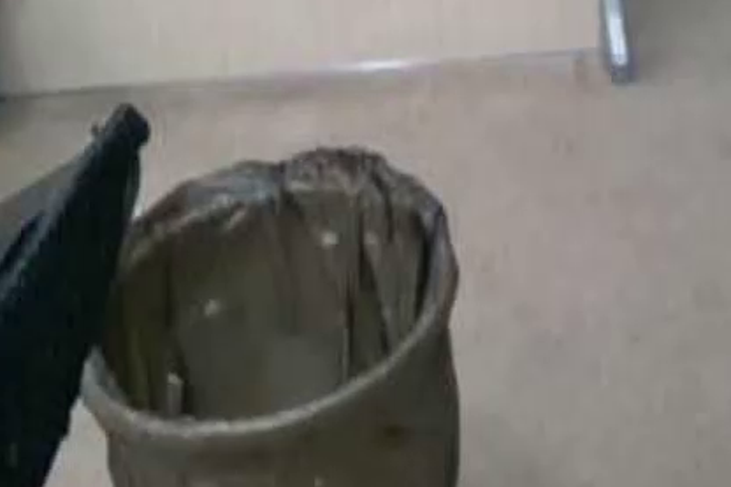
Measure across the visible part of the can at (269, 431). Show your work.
Physical span ≈ 22.5 cm
Endpoints: (102, 431), (459, 431)
Span in pixels = 459 − 102 = 357 px
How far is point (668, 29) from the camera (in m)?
1.71
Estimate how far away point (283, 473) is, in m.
0.47
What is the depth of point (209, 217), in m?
0.68
